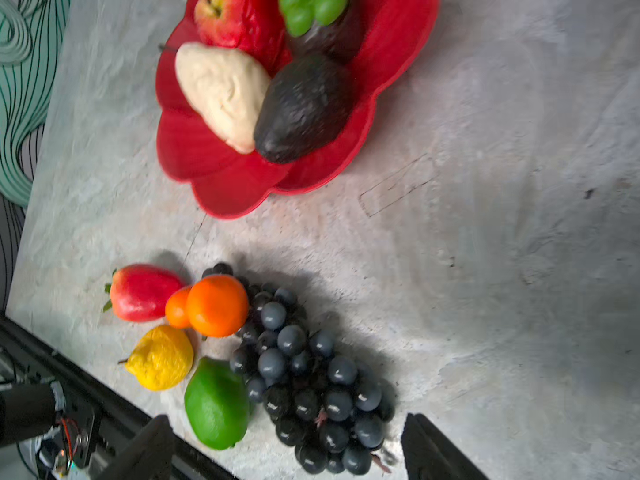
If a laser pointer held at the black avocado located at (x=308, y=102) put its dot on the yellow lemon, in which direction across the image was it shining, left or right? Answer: left
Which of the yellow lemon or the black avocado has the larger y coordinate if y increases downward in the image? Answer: the yellow lemon
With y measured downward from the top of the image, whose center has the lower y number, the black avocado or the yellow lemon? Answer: the black avocado
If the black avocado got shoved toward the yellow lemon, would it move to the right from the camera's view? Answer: no
